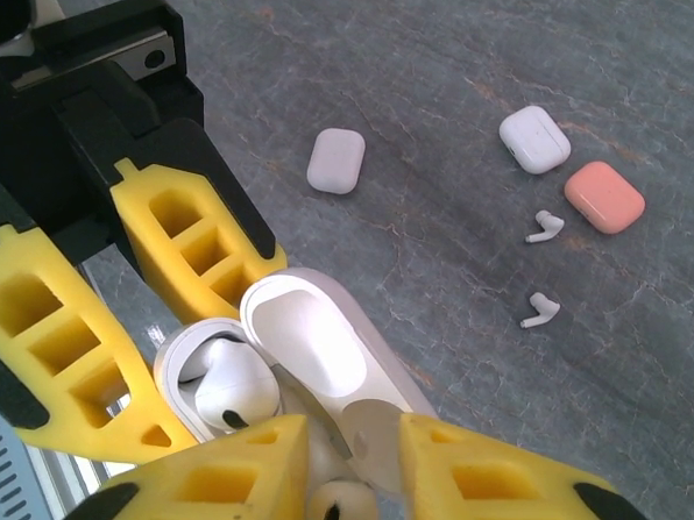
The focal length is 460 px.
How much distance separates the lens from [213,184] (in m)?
0.11

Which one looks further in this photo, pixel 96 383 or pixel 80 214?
pixel 80 214

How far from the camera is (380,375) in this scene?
8.9 cm

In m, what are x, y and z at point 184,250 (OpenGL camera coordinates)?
(-0.038, 0.002, -0.106)

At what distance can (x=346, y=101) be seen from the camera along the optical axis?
0.43 m

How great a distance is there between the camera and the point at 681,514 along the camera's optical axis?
1.020 ft

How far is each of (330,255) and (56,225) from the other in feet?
0.90

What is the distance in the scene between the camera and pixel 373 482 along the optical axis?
9.8 cm

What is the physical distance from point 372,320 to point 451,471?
301 millimetres

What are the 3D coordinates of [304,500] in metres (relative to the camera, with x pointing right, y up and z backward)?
(-0.008, -0.047, -0.087)

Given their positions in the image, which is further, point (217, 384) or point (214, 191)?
point (214, 191)

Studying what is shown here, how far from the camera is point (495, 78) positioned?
0.43 meters

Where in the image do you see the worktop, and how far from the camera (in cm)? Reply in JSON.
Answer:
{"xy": [441, 91], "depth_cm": 42.9}

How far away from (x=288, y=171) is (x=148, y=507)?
1.233 feet

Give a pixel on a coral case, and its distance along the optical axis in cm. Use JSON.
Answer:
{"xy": [604, 197], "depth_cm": 36.4}

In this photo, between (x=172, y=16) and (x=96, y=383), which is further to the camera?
(x=172, y=16)

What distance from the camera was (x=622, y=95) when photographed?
1.354 ft

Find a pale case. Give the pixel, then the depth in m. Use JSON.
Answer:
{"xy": [337, 159], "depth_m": 0.394}

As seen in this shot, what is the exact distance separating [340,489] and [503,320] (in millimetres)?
298

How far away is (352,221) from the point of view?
15.61 inches

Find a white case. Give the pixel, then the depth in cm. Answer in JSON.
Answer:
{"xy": [535, 139], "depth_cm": 38.4}
